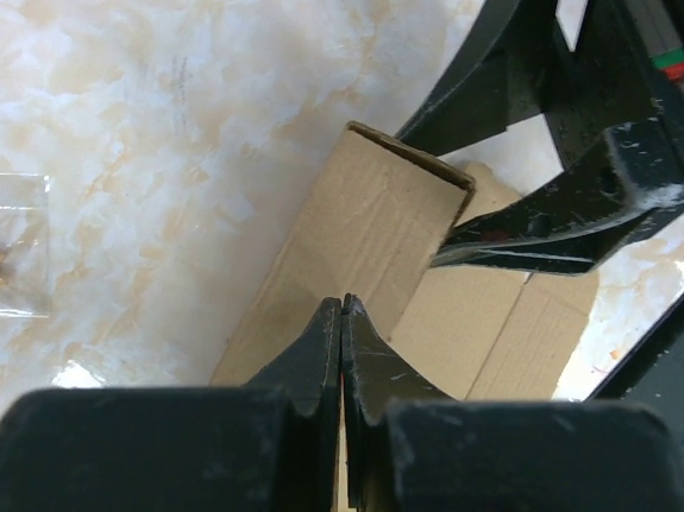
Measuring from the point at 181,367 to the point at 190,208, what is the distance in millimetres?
85

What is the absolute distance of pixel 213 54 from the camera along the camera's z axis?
0.23m

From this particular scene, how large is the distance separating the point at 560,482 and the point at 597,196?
0.368 feet

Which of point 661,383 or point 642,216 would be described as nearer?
point 642,216

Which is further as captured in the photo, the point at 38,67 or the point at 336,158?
the point at 38,67

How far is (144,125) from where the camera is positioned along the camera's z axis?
231 mm

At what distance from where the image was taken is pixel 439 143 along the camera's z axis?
214mm

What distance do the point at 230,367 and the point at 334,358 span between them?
0.08 m

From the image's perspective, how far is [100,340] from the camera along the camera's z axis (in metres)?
0.24

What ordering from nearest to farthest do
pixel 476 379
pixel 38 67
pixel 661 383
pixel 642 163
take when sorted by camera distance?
1. pixel 642 163
2. pixel 38 67
3. pixel 476 379
4. pixel 661 383

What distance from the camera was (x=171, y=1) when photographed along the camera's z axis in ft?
0.75

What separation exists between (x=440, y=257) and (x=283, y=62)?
0.442 ft

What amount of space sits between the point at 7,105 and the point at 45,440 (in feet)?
0.80

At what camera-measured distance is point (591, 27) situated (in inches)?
5.30

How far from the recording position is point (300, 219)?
16.6 cm

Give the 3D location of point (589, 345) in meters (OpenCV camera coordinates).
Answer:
(0.164, 0.059, 0.307)

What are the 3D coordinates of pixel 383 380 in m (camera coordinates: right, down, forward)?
(0.007, 0.022, 0.083)

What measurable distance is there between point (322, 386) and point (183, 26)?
21.7 centimetres

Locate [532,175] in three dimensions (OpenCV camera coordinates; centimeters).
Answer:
(11.6, -4.9, 28.3)

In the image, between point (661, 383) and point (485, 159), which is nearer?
point (485, 159)

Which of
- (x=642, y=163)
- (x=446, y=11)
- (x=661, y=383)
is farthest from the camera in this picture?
(x=661, y=383)

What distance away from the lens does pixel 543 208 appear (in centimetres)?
14.8

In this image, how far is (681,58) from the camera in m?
0.11
